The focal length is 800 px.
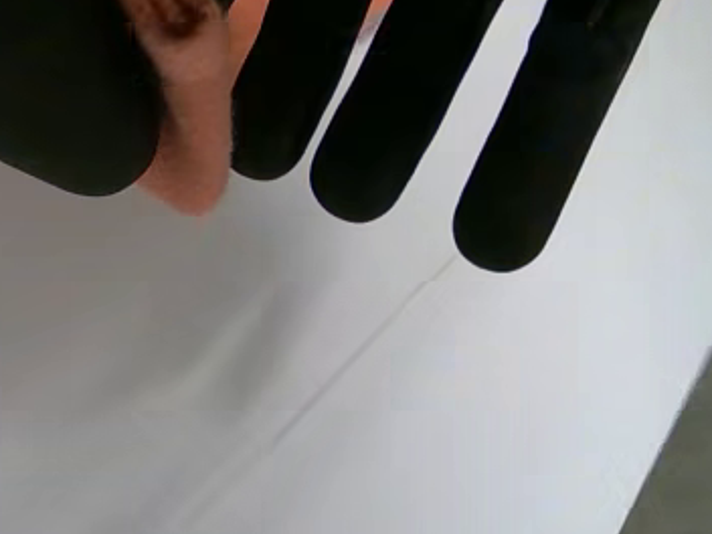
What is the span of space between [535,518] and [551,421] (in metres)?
0.043

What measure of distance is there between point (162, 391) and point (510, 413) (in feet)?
0.552

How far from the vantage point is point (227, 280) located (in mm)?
262

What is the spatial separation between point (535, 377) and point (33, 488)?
0.739ft

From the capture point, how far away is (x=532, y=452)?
363mm

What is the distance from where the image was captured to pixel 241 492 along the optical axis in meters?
0.264

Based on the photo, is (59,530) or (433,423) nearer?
(59,530)

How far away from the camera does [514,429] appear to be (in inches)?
14.01

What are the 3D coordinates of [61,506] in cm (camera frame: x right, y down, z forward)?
(-8.5, 6.9, 22.4)

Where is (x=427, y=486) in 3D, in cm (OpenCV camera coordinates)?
(2.7, 8.6, 32.1)

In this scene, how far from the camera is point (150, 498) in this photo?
0.242 metres

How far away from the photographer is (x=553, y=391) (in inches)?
14.75

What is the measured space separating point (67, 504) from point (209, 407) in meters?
0.054

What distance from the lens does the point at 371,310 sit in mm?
304

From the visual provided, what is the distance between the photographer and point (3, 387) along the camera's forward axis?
21.3cm

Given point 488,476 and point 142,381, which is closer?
point 142,381

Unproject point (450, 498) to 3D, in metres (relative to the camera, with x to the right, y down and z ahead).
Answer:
(0.037, 0.092, 0.328)

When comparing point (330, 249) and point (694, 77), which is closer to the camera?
point (330, 249)

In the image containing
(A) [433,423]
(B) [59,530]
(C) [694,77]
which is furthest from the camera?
(C) [694,77]

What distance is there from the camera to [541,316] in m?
0.370

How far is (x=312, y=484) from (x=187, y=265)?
9.2 cm

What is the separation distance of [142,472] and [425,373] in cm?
12.4

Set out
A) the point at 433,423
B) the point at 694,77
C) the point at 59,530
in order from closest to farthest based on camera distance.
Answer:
the point at 59,530
the point at 433,423
the point at 694,77
